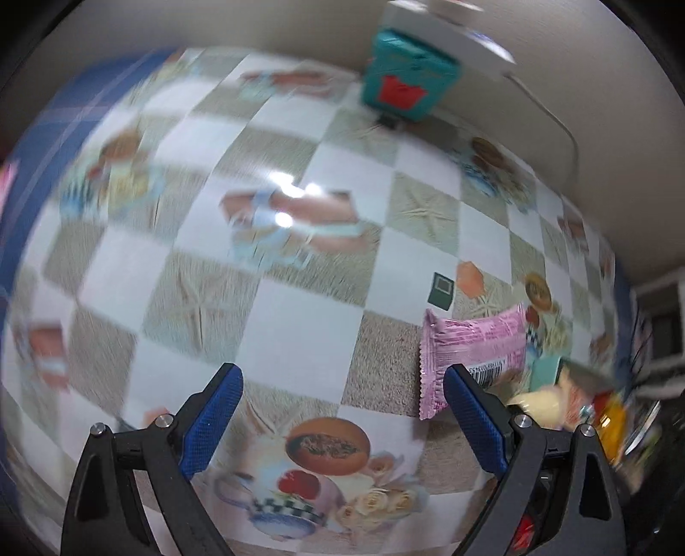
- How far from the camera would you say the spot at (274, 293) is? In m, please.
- Somewhere near 0.16 m.
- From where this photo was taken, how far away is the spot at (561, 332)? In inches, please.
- It's 9 in away.
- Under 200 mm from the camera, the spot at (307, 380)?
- yep
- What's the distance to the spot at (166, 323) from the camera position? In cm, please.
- 13 cm, roughly.
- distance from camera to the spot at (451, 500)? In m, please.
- It's 0.15 m away.
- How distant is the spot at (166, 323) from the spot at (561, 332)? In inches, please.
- They're about 14 in apart.
